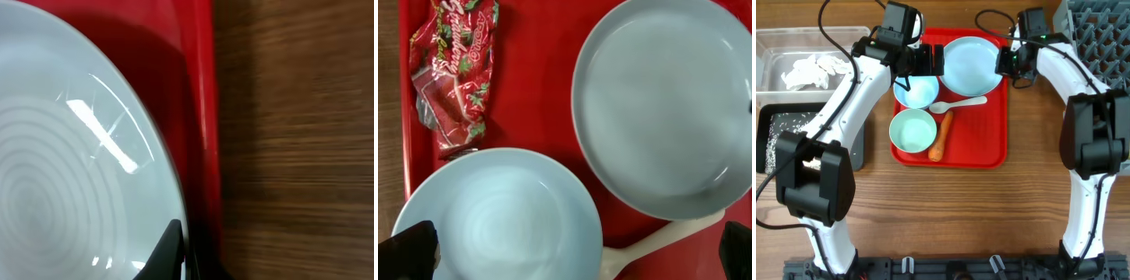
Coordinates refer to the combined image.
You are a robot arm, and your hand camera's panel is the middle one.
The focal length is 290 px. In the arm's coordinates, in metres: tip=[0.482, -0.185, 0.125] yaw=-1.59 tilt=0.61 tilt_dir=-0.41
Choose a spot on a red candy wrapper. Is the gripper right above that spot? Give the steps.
Red candy wrapper: at (455, 61)
Where the gripper would land: (534, 194)
Gap right in the picture ≈ -0.059 m
Gap up in the picture ≈ 0.092 m
Picture right, in the arm's axes = (cos(yaw), sin(yaw)) = (cos(-1.59), sin(-1.59)) = (-0.019, -1.000)
Picture up, in the arm's axes = (-sin(yaw), cos(yaw)) = (1.000, -0.019)
Move = gap right × picture right + gap up × picture up = -0.059 × (-0.019, -1.000) + 0.092 × (1.000, -0.019) = (0.093, 0.057) m
Goal = tip + move = (0.482, -0.185) + (0.093, 0.057) = (0.575, -0.128) m
Distance to move = √(0.093² + 0.057²) = 0.109 m
Lined up (within 0.02 m)? 0.109 ≥ 0.02, so no
